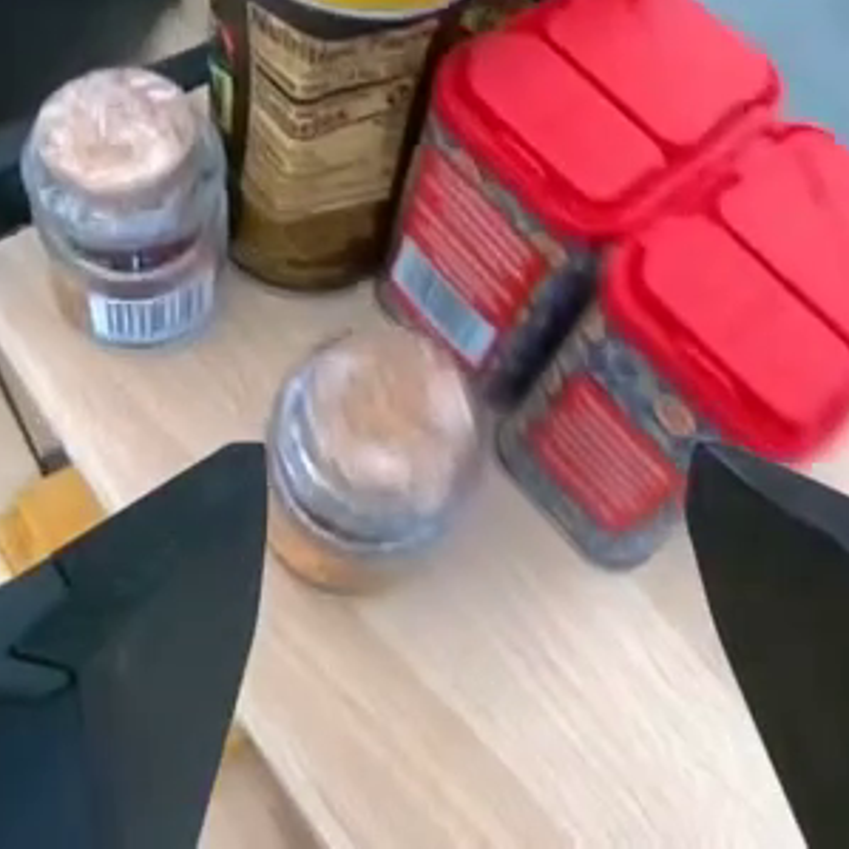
Sweeping your eyes across from the left edge, would the cork-topped jar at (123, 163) be seen before or after the midpoint?
before

To get the red-lidded tin at (603, 106) more centred, should the arm rotate the camera a bit left?
no

